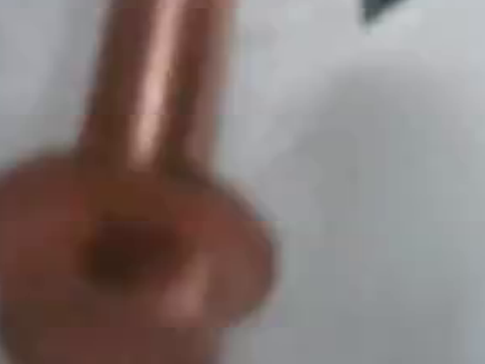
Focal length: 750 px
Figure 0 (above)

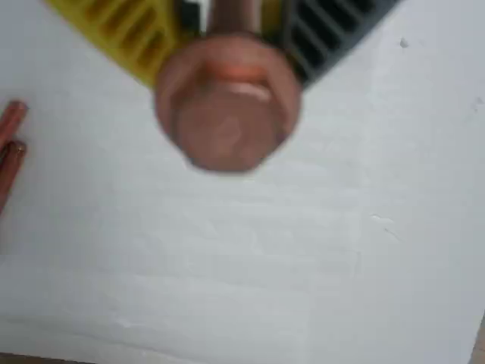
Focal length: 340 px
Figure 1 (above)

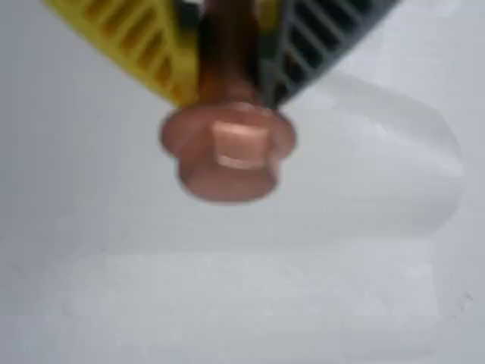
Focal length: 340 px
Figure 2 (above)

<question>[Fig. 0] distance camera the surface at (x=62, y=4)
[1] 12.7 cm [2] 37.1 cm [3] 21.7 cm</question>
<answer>[1] 12.7 cm</answer>
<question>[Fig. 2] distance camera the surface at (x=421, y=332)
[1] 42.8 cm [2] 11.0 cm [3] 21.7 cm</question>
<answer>[3] 21.7 cm</answer>
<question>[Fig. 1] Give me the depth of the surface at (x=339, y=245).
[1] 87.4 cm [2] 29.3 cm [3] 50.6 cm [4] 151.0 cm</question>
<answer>[2] 29.3 cm</answer>
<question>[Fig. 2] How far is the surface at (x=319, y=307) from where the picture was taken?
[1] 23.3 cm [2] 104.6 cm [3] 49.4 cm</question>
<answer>[1] 23.3 cm</answer>
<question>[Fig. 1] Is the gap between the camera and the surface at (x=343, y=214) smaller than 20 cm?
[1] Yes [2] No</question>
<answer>[2] No</answer>
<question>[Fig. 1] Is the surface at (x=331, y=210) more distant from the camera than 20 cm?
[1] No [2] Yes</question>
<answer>[2] Yes</answer>
